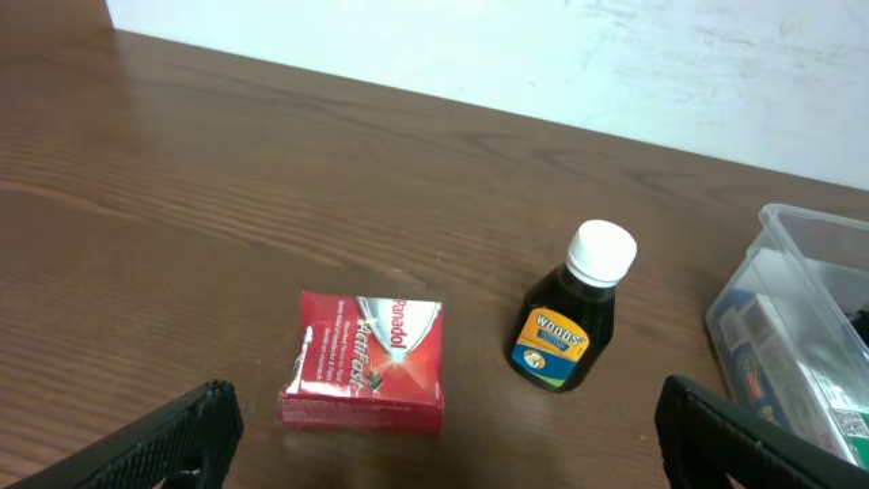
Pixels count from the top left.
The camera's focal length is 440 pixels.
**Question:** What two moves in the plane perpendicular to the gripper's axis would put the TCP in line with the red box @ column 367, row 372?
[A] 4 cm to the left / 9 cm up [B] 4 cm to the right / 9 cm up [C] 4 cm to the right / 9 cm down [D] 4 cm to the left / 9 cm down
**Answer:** D

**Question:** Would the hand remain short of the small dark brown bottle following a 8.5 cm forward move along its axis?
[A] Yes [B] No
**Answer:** A

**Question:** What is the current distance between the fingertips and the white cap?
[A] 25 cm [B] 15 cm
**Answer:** B

